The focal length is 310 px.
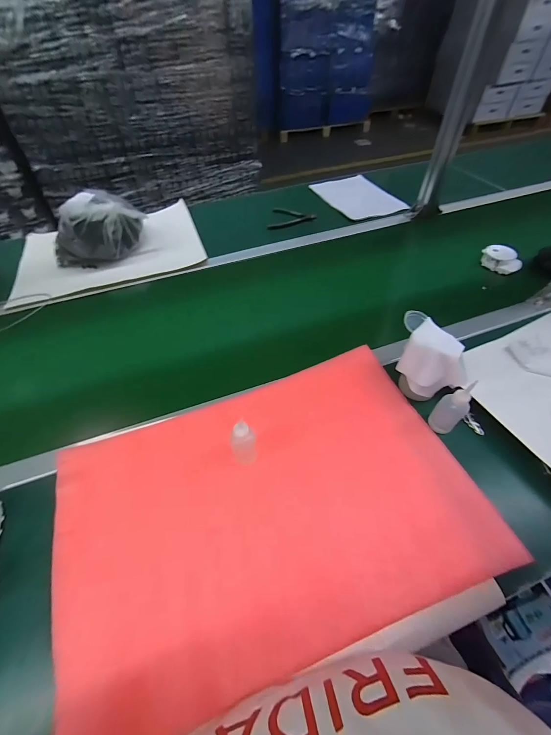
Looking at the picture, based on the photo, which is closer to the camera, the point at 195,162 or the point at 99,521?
the point at 99,521

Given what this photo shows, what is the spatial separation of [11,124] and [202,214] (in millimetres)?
1393

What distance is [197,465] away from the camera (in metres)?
0.46

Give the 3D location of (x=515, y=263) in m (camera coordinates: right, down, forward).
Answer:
(0.554, -0.241, 0.707)

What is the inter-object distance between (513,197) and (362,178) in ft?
1.54

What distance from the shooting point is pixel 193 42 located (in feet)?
4.65

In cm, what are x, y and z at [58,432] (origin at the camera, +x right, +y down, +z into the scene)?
(-74.2, 22.3, 104.6)

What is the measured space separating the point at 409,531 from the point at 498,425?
211 millimetres

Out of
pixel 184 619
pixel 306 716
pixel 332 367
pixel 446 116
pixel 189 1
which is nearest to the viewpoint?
pixel 306 716

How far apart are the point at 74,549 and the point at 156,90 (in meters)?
1.98

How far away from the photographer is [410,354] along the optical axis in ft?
1.52

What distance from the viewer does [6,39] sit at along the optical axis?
127.5 centimetres

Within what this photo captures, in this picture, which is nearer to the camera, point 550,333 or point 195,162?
point 550,333

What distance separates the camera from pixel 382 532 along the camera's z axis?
0.39 metres

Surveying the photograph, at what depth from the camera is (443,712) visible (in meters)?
0.21

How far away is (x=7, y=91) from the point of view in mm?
1389

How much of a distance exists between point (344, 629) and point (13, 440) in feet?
3.53

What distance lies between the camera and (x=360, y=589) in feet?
1.14

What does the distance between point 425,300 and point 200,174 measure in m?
1.66

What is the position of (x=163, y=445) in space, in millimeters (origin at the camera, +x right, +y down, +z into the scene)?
(-172, 120, 470)

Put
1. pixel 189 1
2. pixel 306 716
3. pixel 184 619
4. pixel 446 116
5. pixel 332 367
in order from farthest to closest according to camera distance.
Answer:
1. pixel 189 1
2. pixel 446 116
3. pixel 332 367
4. pixel 184 619
5. pixel 306 716

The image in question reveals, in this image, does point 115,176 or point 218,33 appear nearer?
point 218,33

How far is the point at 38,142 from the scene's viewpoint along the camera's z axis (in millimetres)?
1617
